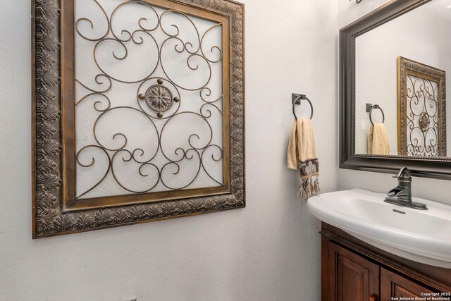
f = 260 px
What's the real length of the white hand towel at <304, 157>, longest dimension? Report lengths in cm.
38.4
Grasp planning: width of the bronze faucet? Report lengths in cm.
14.9
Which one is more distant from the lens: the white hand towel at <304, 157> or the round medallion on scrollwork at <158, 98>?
white hand towel
